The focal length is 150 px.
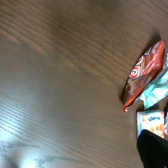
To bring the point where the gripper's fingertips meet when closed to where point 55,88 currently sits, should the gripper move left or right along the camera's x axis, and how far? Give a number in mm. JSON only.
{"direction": "left", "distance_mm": 47}

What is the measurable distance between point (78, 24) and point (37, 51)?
0.334ft

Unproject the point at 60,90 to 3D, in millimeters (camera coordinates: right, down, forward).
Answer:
(-50, 14, 317)

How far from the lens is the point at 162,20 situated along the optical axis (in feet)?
1.181

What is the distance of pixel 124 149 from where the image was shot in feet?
1.203

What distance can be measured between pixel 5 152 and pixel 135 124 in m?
0.294

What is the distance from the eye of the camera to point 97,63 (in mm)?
332

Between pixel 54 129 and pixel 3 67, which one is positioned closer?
pixel 3 67

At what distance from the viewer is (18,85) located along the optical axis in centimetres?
29.5

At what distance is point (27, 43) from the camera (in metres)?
0.292

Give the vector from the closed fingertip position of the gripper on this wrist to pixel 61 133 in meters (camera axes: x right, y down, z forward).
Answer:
(-0.036, 0.073, 0.232)

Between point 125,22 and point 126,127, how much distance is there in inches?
9.22

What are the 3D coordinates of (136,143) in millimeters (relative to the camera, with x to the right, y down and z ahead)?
(120, 140, 373)

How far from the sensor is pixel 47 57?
0.304m

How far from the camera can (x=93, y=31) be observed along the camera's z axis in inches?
12.74

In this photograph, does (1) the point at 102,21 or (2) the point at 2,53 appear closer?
(2) the point at 2,53

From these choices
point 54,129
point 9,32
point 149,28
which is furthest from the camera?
point 149,28

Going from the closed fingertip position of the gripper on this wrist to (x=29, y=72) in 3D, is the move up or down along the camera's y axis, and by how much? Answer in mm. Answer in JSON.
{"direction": "up", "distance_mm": 58}

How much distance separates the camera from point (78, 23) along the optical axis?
0.314 m

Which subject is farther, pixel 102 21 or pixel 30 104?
pixel 102 21

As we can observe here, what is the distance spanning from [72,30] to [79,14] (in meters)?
0.036

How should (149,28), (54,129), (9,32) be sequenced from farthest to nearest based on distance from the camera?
(149,28)
(54,129)
(9,32)

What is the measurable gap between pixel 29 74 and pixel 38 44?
0.208 feet

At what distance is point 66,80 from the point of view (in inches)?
12.52

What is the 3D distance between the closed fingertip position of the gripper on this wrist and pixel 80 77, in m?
0.236

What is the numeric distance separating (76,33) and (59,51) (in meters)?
0.050

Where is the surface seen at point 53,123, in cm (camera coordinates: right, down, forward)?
(-6.6, 8.5, 31.9)
